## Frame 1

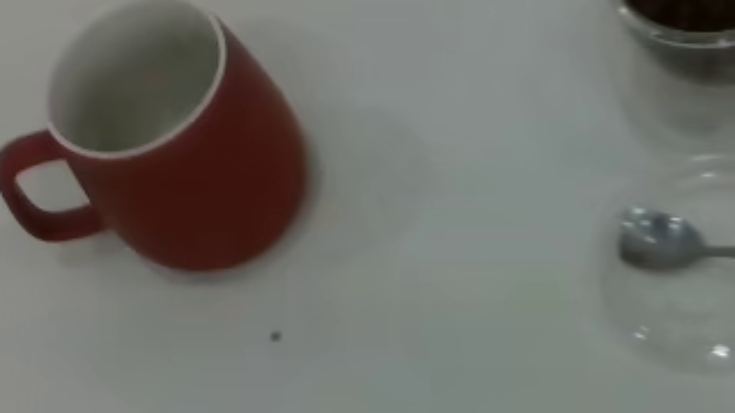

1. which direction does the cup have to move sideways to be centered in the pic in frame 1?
right
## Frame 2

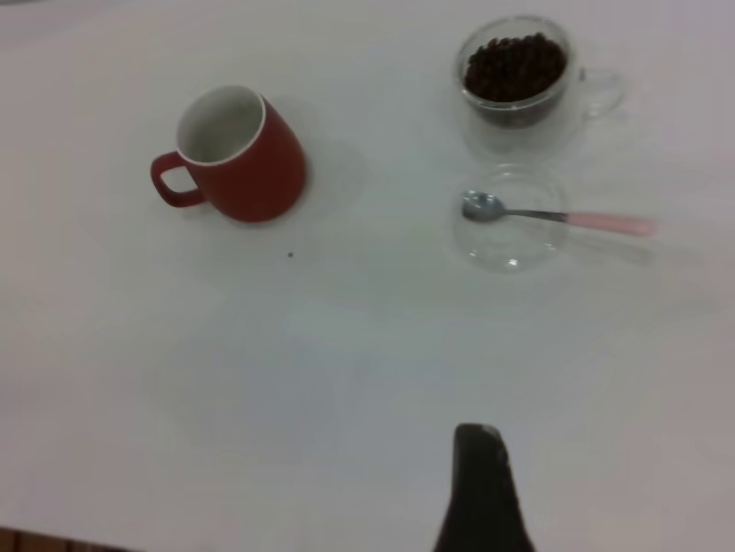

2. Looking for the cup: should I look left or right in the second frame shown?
left
